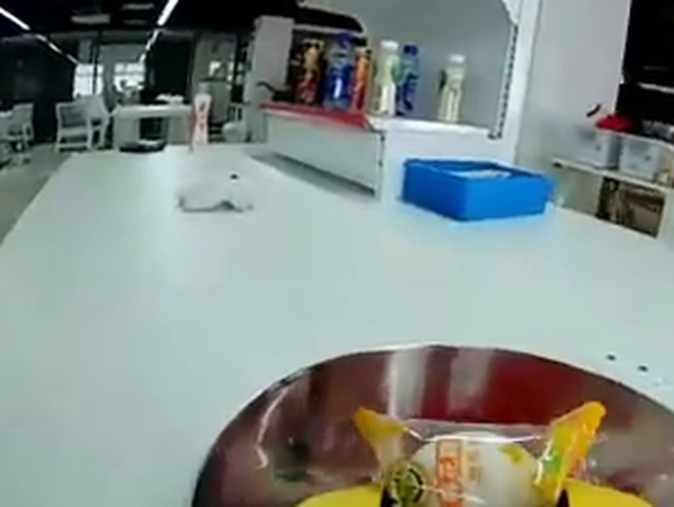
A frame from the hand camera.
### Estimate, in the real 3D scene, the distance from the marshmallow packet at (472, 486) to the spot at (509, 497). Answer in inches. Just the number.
0.3

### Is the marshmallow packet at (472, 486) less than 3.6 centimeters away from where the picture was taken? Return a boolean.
false

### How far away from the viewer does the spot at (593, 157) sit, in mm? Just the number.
2371

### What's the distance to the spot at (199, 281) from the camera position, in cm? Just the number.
51.4

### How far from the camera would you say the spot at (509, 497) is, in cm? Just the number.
8.1

